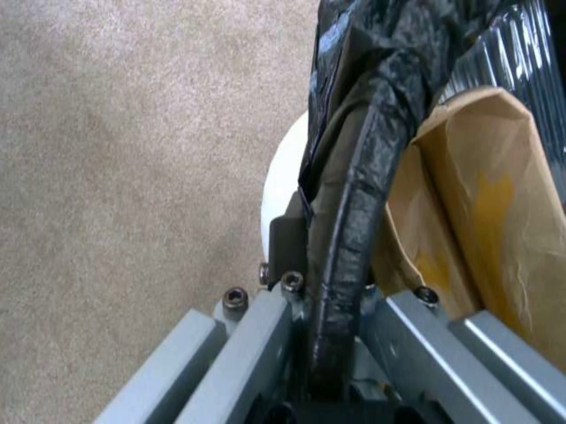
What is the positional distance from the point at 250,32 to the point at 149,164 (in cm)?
29.6

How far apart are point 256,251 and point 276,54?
0.321 meters

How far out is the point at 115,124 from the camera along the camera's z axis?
44.0 centimetres

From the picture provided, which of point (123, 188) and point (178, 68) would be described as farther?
point (178, 68)

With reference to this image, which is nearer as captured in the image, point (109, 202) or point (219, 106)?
point (109, 202)

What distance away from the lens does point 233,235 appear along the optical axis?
0.462 m

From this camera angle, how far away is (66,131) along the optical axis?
0.413 meters

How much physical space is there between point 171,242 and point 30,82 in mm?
265

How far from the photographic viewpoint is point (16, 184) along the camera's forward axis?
375mm

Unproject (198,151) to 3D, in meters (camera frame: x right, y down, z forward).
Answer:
(-0.139, -0.076, 0.478)

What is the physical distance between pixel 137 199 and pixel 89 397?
199mm

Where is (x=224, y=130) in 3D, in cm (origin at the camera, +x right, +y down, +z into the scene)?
(-10.2, -10.8, 50.6)

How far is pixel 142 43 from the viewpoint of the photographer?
49.3 cm

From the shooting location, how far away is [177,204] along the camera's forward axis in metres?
0.443

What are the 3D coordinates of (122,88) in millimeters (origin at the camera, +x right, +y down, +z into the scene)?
(-257, -149, 459)

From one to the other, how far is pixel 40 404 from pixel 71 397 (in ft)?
0.095

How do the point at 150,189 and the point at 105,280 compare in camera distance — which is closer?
the point at 105,280

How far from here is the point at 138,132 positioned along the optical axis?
0.450 m

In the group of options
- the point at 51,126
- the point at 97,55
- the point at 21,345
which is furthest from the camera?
the point at 97,55

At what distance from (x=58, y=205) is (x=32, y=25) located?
0.746 ft

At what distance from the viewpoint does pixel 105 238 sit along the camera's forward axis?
39.5 cm

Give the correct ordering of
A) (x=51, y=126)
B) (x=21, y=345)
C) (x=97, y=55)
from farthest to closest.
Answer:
(x=97, y=55)
(x=51, y=126)
(x=21, y=345)

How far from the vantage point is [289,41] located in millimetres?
618
